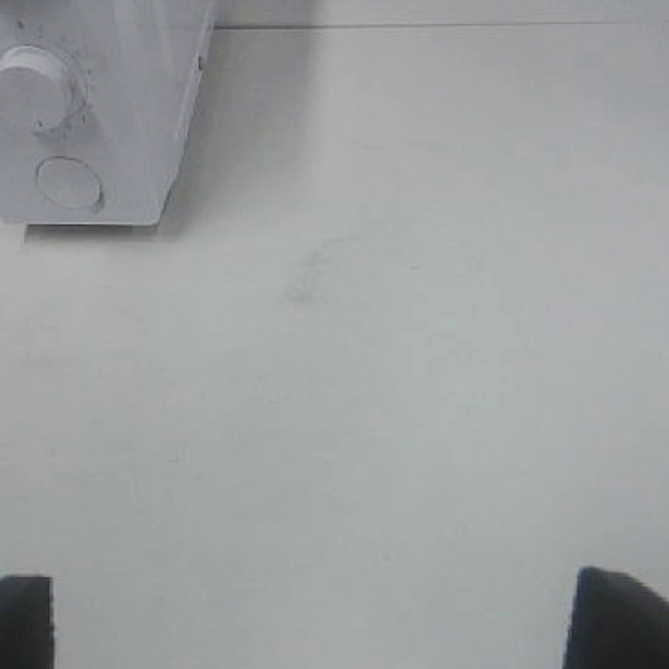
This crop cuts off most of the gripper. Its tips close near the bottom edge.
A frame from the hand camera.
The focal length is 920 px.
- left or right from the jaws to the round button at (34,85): Left
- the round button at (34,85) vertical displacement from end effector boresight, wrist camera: Up 56 millimetres
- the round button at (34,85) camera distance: 432 millimetres
